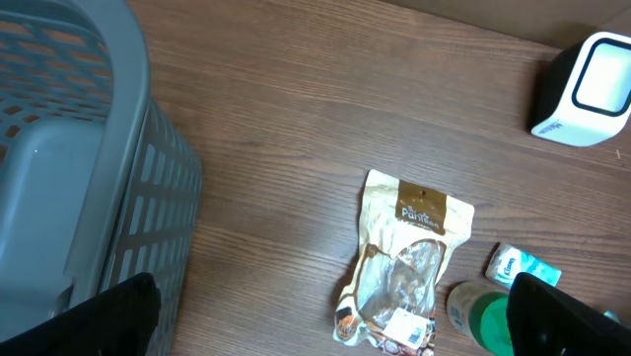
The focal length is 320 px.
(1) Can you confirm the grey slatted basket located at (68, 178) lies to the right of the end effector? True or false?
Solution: False.
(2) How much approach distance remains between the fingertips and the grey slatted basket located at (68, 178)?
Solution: 28.9 centimeters forward.
